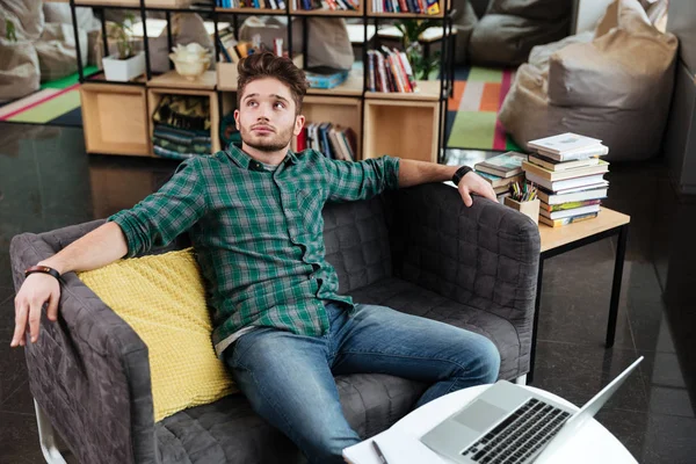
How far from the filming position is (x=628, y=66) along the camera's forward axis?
202 inches

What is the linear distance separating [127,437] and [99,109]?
397cm

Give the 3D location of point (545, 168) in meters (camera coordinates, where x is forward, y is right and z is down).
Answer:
(2.82, 0.66, -0.21)

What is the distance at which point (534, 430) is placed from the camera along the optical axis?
5.71 feet

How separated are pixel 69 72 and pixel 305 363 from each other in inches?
240

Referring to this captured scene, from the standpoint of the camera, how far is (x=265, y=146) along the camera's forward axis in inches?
89.0

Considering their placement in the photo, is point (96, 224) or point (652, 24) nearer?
point (96, 224)

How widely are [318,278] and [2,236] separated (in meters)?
2.39

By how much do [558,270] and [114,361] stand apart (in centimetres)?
247

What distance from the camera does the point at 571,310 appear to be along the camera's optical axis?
132 inches

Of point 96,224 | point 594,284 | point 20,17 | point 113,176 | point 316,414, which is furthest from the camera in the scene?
point 20,17

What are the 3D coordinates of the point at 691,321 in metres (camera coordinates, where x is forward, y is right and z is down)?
(3.29, 1.34, 0.35)

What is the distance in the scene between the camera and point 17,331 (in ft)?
5.81

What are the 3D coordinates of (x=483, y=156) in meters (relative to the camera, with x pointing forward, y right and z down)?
(5.30, 0.84, -0.47)

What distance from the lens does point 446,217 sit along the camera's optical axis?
8.49ft

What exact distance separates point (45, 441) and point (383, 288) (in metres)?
1.08

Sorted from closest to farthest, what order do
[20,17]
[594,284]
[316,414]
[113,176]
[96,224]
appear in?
[316,414], [96,224], [594,284], [113,176], [20,17]

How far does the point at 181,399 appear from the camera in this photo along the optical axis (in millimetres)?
2023

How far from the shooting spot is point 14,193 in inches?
183

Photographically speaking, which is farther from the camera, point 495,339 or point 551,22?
point 551,22

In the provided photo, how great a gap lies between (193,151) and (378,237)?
8.82 ft

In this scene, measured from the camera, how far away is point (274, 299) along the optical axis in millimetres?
2162

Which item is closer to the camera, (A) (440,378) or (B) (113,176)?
(A) (440,378)
